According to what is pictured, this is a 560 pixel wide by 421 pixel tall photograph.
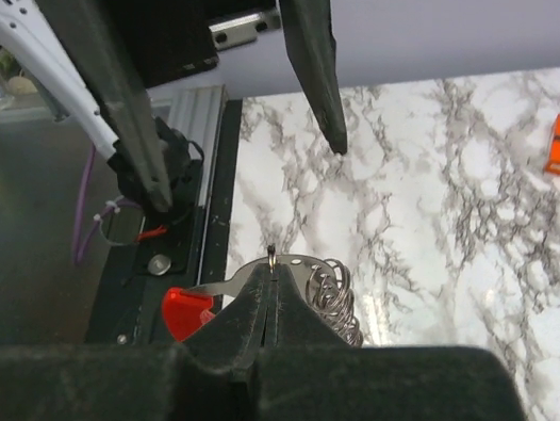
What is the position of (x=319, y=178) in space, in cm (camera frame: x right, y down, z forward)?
(5.8, -4.6, 60.3)

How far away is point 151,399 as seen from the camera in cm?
3.3

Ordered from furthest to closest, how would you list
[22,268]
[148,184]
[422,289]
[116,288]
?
[22,268] → [116,288] → [422,289] → [148,184]

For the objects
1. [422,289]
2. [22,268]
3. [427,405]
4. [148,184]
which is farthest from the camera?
[22,268]

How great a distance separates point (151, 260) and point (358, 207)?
0.918ft

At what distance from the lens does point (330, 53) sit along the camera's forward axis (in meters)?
0.149

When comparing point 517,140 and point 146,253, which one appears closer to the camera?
point 146,253

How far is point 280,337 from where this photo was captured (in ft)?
0.269

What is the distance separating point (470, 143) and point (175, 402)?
64.7 centimetres

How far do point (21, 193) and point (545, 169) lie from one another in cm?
77.6

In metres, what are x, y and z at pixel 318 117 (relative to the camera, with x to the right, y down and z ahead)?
(0.015, -0.036, 0.161)

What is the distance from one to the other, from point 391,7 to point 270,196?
0.360 metres

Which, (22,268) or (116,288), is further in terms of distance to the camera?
(22,268)

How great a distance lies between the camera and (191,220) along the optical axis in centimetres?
57.4

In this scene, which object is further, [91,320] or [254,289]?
[91,320]

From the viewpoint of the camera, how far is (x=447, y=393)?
0.102 ft

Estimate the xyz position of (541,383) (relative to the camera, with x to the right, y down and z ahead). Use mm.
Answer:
(257, 169, 396)

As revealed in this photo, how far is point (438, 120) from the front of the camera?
64.4 cm

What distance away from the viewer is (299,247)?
0.533m

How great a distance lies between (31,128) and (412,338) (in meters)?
0.736

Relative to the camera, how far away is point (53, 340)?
495 mm

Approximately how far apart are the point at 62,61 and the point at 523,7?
67.1 cm

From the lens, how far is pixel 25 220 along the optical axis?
62.5 centimetres
